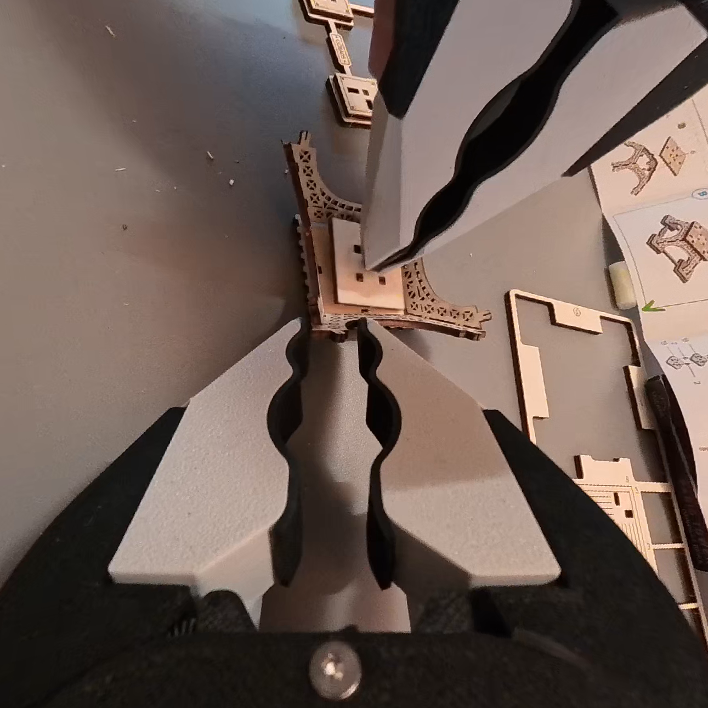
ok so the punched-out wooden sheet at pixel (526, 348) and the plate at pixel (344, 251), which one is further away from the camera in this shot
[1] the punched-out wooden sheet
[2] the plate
1

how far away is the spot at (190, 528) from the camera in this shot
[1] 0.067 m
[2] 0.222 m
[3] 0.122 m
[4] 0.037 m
1

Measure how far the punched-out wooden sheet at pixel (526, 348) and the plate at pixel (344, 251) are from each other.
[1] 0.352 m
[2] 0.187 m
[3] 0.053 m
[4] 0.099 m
4

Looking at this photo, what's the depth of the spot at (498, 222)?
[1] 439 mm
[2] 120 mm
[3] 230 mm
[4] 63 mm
3

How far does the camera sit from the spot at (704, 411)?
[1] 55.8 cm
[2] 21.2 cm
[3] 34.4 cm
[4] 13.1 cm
2

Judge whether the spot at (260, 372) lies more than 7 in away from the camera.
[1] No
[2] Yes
1

